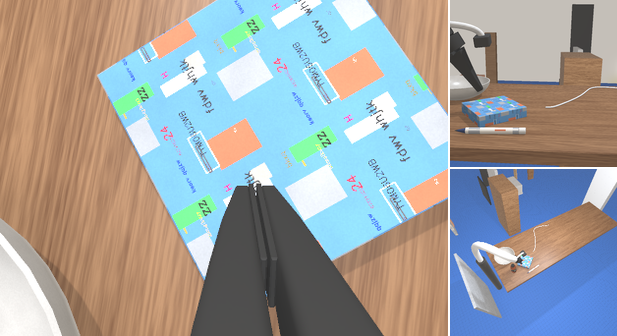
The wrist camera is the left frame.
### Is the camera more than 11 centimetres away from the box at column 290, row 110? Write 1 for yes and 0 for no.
1

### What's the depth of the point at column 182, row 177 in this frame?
roughly 14.6 centimetres

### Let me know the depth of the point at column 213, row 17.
roughly 14.3 centimetres

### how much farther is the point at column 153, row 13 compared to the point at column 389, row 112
roughly 3.9 centimetres

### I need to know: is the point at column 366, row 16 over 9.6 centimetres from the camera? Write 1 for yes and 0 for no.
1

